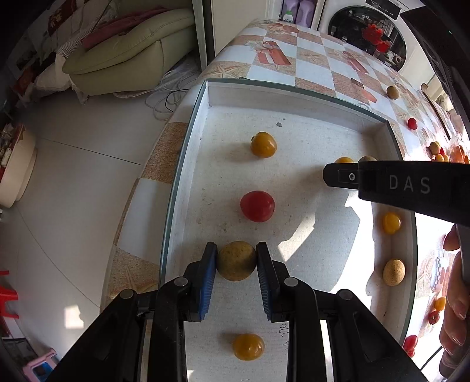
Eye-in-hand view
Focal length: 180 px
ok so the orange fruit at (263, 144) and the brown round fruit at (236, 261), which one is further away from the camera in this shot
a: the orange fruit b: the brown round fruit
a

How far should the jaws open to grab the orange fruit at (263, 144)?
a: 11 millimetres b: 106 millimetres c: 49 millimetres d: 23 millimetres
d

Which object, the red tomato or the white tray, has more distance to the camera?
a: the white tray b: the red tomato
a

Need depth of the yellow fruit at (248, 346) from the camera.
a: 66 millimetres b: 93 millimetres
b

